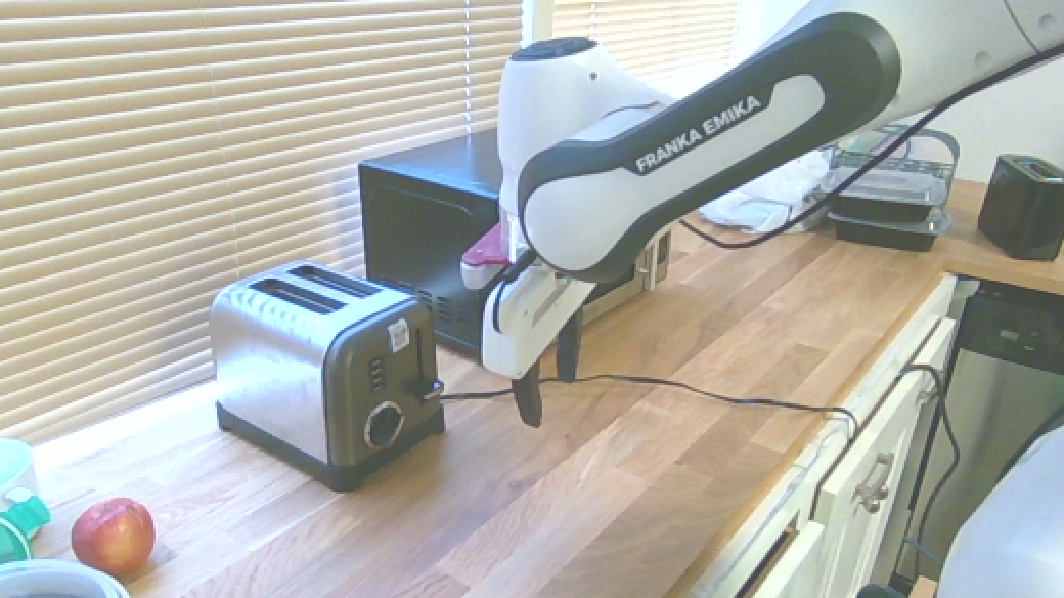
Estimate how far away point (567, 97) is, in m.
0.61
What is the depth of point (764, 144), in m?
0.47
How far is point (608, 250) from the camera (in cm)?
54.3
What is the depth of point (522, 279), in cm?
69.1
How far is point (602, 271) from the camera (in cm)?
55.7
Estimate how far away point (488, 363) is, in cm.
70.3
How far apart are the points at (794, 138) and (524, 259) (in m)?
0.27
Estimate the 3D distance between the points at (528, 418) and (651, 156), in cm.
35.9
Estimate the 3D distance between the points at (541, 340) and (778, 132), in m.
0.31
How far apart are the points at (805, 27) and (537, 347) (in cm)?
34.9
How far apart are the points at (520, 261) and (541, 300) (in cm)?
4.0
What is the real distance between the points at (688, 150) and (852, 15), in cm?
10.8
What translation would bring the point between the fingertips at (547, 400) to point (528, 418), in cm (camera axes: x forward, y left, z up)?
-3.1, 2.0, -1.6
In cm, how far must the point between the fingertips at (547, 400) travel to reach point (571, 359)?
4.8
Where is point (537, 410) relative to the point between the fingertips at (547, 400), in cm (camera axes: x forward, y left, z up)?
-4.7, 1.3, -0.7
